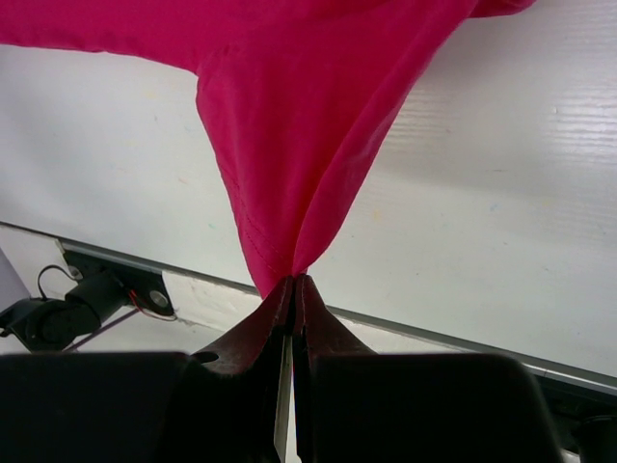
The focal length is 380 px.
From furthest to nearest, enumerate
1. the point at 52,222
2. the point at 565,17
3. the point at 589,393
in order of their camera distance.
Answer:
the point at 52,222 → the point at 589,393 → the point at 565,17

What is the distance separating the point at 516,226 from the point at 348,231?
0.132 metres

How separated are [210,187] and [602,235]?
324mm

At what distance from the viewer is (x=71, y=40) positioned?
1.113 feet

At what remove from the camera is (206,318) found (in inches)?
20.26

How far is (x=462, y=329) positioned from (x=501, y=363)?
0.347 meters

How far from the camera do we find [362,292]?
1.227 feet

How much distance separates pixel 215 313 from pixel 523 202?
0.381 m

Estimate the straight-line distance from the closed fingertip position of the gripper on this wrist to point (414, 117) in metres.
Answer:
0.169

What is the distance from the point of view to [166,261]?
1.584 ft

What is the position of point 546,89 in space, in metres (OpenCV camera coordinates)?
(0.138, -0.085, 0.221)

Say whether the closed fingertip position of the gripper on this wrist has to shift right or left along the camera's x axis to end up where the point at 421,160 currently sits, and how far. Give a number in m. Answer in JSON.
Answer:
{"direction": "right", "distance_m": 0.086}

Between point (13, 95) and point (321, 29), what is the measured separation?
0.377 m

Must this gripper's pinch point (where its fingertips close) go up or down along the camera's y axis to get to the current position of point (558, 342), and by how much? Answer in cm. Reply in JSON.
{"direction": "down", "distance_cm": 7.1}

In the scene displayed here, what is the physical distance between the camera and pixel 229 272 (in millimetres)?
441

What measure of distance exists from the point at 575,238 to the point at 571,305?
6.2cm

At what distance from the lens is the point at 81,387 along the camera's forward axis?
0.031 meters

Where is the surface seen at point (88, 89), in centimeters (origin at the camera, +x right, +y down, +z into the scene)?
(-21.8, -14.2, 37.0)

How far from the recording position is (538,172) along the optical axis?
24.8 centimetres

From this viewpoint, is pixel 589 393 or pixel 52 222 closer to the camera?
pixel 589 393

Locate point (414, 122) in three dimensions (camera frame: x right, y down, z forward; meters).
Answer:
(0.072, -0.078, 0.263)

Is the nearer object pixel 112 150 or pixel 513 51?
pixel 513 51

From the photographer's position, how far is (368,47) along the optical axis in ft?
0.837

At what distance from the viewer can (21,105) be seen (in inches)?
16.75

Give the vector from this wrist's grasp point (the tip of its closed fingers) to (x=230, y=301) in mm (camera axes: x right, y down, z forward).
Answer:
(-92, 63, 319)

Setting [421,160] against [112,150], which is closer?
[421,160]

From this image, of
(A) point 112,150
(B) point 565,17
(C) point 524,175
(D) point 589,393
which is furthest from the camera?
(A) point 112,150
